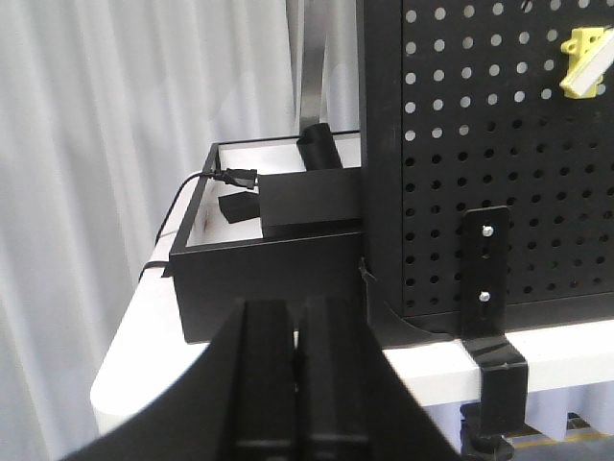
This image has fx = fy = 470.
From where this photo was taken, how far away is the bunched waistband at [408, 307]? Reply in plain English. I can't see the bunched waistband here.
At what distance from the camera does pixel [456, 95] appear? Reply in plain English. That's 27.4 cm.
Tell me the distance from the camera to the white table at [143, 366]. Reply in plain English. The white table at [143, 366] sits about 32.9 cm away.
